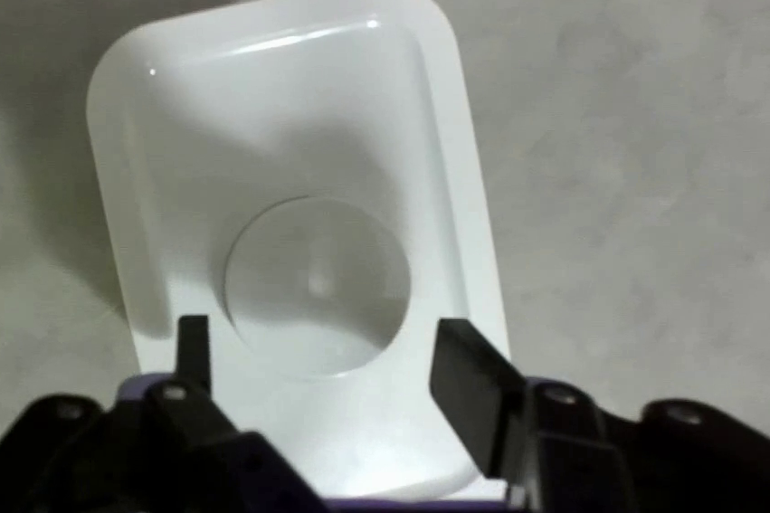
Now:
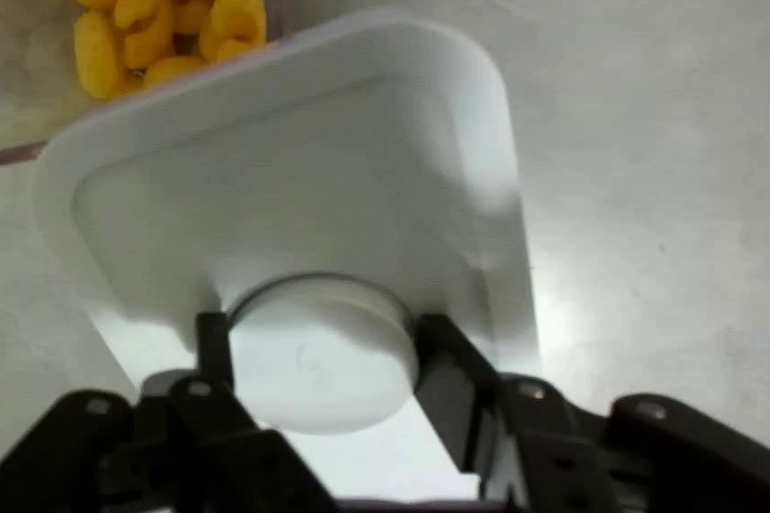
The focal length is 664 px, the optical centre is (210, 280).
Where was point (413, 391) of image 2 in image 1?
moved
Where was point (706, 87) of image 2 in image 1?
[620, 370]
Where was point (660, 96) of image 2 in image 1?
[592, 376]
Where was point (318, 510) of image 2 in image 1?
on the gripper
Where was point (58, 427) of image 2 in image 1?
on the gripper
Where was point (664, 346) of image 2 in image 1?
out of view
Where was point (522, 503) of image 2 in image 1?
on the gripper
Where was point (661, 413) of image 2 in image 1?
on the gripper
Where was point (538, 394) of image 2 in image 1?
on the gripper
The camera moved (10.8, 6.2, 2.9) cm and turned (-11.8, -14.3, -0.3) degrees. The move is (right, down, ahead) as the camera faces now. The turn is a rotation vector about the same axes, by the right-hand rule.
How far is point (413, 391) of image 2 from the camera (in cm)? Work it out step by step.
In image 1: it moved, so can't triangulate
Depth by eye ≈ 16.6 cm
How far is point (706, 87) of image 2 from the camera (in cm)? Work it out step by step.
In image 1: (620, 370)
Lens distortion: small
With the camera's turn undone = (620, 370) rotated by (11.8, 14.3, 0.3) degrees = (892, 240)
Shift in x = 892 - 706 = 186 px
Pixels from centre = 892 - 210 = 682 px
Depth = (focal length * move right - pixels from centre * move ahead) / shift = (664 * 10.8 - 682 * 2.9) / 186 = (7171.2 - 1977.8) / 186 = 5193.4 / 186 = 27.9 cm
